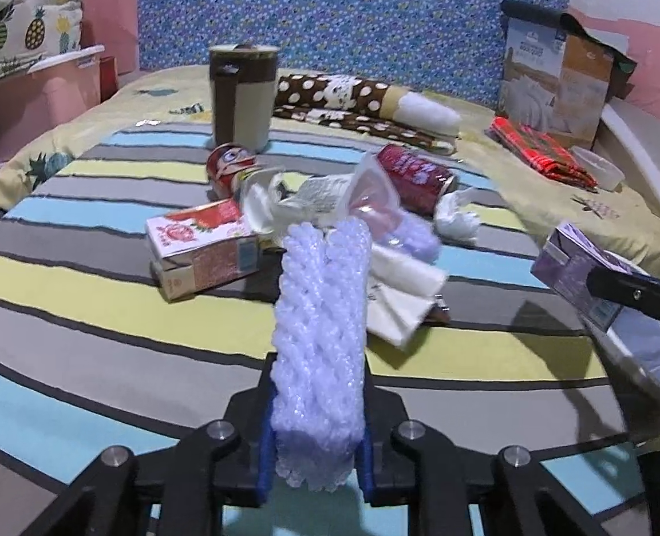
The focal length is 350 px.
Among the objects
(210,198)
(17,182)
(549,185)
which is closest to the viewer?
(210,198)

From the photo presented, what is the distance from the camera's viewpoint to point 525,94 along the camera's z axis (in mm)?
1135

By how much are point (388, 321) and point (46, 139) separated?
2.693 ft

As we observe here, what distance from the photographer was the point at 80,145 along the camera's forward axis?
55.5 centimetres

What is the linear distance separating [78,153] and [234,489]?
73.3cm

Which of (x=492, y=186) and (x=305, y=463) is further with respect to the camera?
(x=492, y=186)

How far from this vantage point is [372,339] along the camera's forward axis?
0.216 m

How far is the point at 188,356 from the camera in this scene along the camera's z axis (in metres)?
0.184

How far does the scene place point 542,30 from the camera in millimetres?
916

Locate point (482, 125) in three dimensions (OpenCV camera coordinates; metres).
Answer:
(0.567, -0.524, 1.141)

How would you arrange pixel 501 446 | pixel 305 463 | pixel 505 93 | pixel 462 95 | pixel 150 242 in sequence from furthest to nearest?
pixel 462 95, pixel 505 93, pixel 150 242, pixel 501 446, pixel 305 463

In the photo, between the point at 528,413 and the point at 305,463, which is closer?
the point at 305,463

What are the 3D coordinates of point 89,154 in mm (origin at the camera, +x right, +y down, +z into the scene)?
(-327, -157, 382)

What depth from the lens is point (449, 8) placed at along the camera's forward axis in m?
1.132

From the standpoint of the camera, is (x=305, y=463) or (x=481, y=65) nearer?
(x=305, y=463)

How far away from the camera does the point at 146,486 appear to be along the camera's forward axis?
0.057m

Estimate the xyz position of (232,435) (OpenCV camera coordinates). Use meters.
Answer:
(-0.022, 0.038, 0.071)

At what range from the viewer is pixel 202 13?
1.119m

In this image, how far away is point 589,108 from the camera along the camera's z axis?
996 millimetres

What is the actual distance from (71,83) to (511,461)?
126.4cm

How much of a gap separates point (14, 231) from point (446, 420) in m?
0.394

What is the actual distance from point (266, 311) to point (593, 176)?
123.0cm

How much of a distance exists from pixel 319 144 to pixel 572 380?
415 mm
